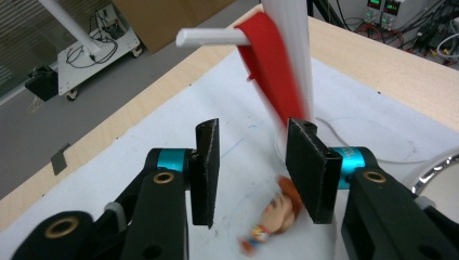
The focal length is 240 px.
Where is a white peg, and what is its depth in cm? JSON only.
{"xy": [210, 37], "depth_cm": 9.8}
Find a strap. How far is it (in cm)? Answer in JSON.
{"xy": [267, 65], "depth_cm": 12.1}
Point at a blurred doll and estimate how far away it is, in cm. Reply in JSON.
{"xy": [273, 217], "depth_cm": 18.4}
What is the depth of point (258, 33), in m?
0.11
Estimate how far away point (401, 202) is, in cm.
6.1
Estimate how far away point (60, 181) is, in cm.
34.4
